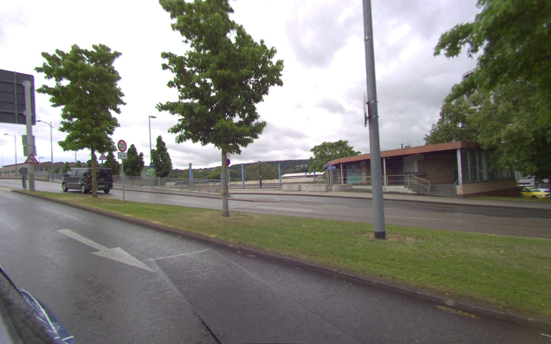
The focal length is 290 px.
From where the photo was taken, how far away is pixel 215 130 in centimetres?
877

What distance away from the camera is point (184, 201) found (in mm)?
17677

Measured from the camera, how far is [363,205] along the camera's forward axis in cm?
1658

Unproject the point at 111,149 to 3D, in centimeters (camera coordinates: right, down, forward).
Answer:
(-838, -110, 1503)

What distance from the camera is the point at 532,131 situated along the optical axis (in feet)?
51.1

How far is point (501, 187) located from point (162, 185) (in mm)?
28144

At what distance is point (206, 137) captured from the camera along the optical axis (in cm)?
899

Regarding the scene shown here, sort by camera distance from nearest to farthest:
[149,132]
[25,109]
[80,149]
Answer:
[80,149]
[25,109]
[149,132]

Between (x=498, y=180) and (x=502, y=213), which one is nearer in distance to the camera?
(x=502, y=213)

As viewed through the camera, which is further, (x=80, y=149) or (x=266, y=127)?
(x=80, y=149)

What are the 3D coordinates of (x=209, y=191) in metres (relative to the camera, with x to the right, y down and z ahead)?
(-4.91, 1.56, 22.77)

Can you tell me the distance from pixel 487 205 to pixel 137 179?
28955 millimetres

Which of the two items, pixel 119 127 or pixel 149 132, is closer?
pixel 119 127

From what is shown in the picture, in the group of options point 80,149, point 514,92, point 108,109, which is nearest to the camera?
point 80,149

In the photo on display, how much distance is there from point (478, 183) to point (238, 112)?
65.0ft

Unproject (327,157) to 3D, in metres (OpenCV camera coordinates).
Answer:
(11.42, -2.76, 58.65)

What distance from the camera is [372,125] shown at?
6.06 meters

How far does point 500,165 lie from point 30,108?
33222 millimetres

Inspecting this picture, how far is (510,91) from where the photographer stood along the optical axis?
1827 cm

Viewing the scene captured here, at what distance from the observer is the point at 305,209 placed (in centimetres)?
1422

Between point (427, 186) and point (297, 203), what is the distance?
38.7 feet

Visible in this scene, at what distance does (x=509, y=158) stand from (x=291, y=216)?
14758mm

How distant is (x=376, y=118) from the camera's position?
6074mm
